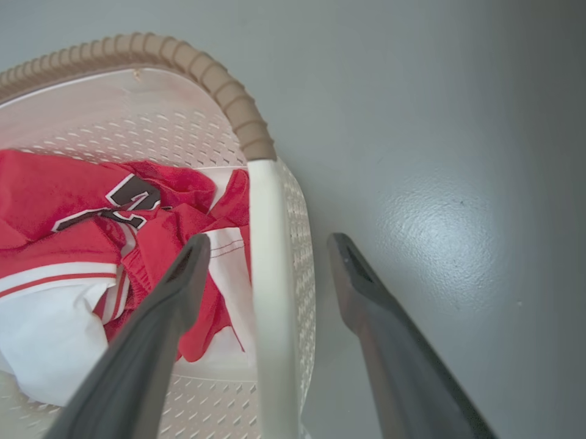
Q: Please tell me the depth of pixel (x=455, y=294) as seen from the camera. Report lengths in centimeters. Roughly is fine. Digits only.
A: 20
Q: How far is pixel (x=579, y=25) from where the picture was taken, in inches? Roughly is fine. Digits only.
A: 7
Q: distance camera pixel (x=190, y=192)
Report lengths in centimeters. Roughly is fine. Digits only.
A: 20
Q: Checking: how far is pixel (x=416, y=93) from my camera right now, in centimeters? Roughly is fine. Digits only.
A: 20
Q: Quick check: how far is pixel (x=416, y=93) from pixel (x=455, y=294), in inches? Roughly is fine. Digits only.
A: 5
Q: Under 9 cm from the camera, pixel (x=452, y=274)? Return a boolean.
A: false
